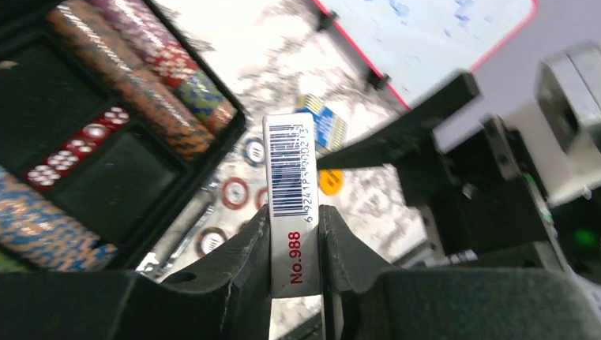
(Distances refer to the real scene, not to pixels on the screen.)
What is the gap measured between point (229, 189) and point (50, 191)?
179mm

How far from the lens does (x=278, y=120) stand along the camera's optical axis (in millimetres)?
122

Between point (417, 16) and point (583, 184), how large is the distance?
492mm

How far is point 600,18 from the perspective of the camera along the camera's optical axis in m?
0.602

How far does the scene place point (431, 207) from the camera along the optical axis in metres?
0.253

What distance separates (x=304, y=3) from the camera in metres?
0.562

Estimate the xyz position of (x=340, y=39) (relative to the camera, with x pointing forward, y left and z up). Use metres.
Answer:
(0.618, -0.074, 0.238)

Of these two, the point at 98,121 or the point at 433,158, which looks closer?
the point at 433,158

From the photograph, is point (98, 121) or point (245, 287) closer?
point (245, 287)

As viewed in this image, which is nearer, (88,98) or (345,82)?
(88,98)

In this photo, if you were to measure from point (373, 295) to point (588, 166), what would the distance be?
0.192 meters

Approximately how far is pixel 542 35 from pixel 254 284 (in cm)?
82.1

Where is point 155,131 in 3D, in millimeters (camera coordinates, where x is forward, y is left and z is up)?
(339, 141, 38)

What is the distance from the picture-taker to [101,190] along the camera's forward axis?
0.318m

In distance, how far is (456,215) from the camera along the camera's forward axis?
9.13 inches

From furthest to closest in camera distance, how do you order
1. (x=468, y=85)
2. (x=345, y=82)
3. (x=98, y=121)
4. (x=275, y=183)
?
(x=345, y=82) → (x=98, y=121) → (x=468, y=85) → (x=275, y=183)

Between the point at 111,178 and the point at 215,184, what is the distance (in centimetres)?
11.1

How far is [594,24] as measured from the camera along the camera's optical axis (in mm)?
609

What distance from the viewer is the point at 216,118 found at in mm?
370

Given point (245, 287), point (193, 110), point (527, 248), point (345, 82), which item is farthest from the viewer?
point (345, 82)

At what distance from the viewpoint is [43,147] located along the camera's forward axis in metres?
0.293

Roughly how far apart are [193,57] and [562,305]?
0.391m

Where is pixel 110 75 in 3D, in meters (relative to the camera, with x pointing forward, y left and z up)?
(0.307, 0.167, 0.084)
